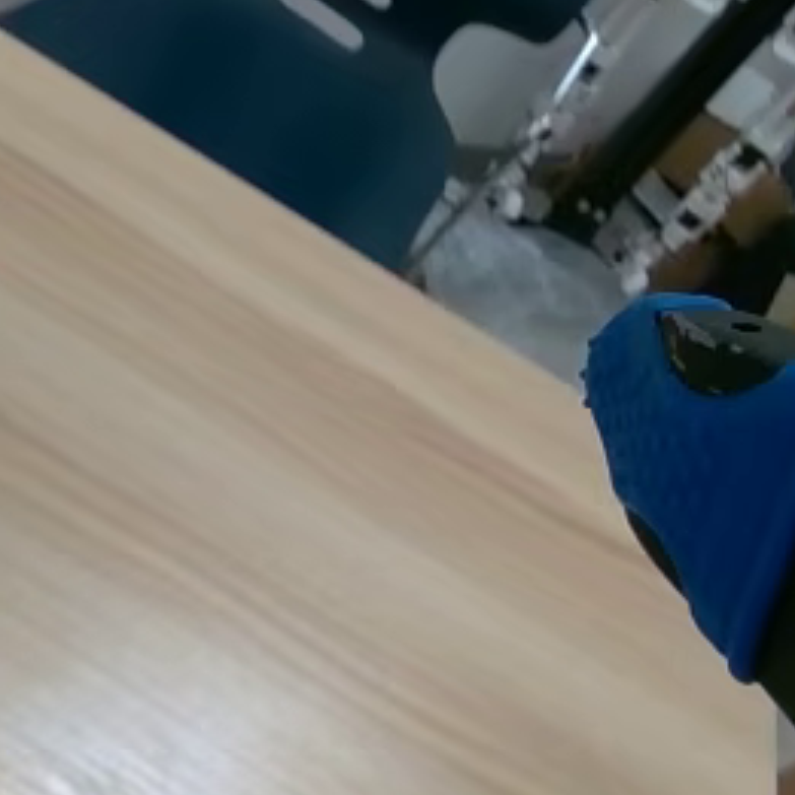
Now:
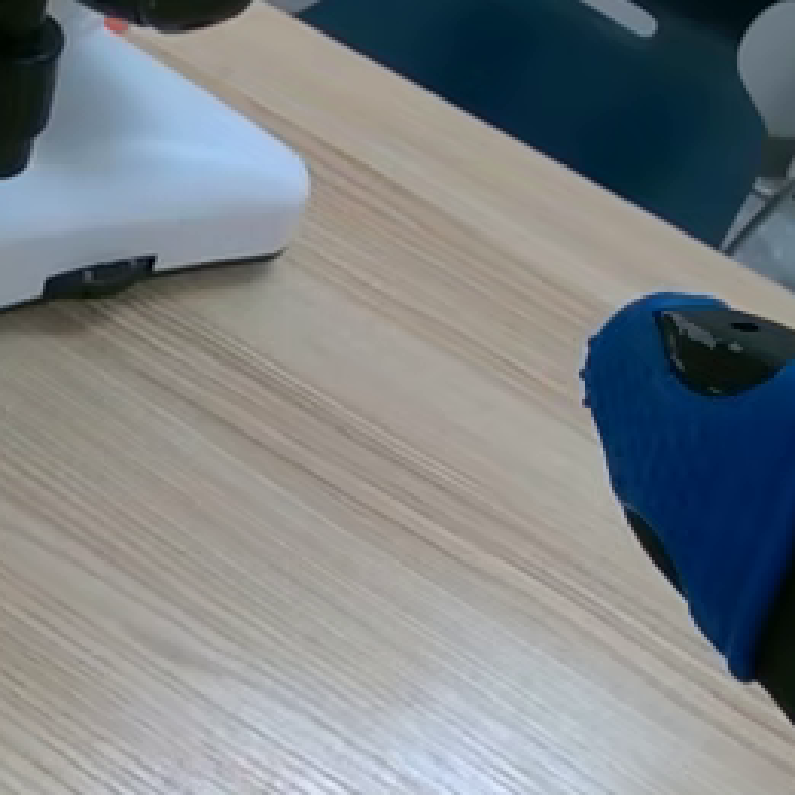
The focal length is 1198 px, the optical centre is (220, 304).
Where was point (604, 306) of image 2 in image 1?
[271, 312]
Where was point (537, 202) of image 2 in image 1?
[207, 210]
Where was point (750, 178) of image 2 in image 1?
[440, 185]
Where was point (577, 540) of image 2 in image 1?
[217, 525]
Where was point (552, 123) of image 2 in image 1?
[261, 126]
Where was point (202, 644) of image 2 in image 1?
out of view
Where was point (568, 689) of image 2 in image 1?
[197, 661]
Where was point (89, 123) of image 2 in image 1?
out of view
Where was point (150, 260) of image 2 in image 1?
out of view
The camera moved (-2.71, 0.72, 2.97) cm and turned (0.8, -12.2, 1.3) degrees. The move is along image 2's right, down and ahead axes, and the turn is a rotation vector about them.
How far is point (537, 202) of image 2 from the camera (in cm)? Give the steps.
In image 1: (207, 210)
Lens distortion: small
Corrected for the turn = (207, 210) rotated by (-0.8, 12.2, -1.3) degrees = (463, 223)
Parallax in x = 463 − 537 = -74 px
Pixels from centre = 463 − 220 = 243 px
Depth = (focal length × move right − pixels from centre × move ahead) / parallax = (1198 × (-2.71) − 243 × 2.97) / (-74) = (-3246.58 − 721.71) / (-74) = -3968.29 / (-74) = 53.6 cm
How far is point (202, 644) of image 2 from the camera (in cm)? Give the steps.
In image 1: out of view, so can't triangulate
Estimated depth ≈ 35.2 cm
